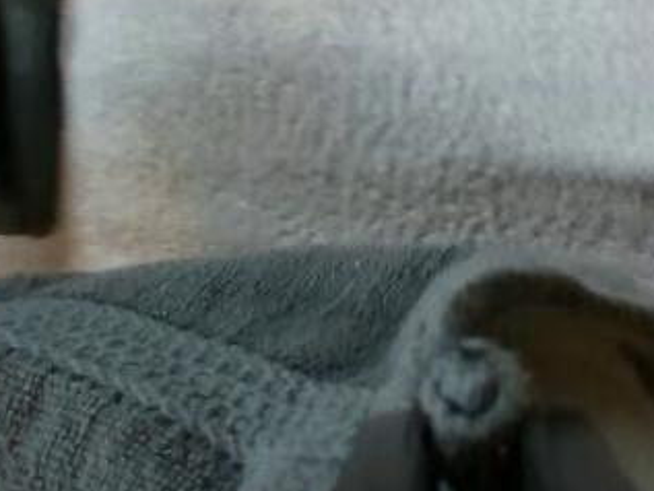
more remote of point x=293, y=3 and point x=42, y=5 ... Point x=42, y=5.
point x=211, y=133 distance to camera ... 49.5 cm.
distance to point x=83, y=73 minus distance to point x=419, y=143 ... 13.0 cm.
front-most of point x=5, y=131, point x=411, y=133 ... Point x=411, y=133.
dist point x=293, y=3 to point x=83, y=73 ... 13.0 cm.
